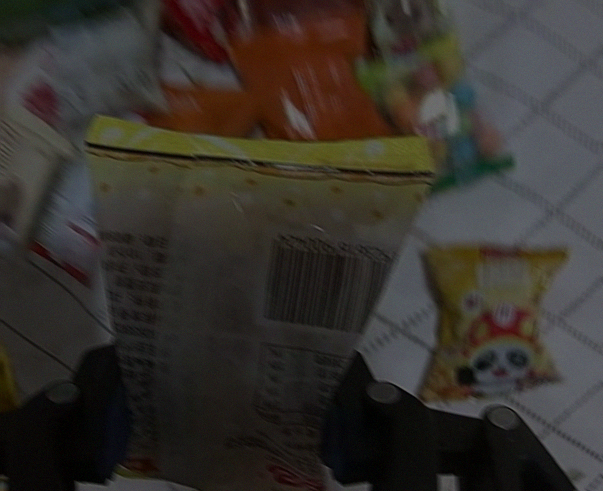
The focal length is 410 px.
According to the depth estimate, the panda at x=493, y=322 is 23 centimeters from the camera.
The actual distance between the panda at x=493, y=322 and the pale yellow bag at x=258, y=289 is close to 21 centimeters.
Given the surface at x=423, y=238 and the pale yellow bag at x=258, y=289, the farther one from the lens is the surface at x=423, y=238.
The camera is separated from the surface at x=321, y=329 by 8 centimeters.
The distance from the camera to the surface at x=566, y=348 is 23 centimeters.
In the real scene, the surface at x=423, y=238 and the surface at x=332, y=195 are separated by 20 centimeters, point to point.
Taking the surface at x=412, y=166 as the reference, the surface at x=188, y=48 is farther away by 19 centimeters.
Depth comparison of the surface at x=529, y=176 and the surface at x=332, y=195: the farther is the surface at x=529, y=176.
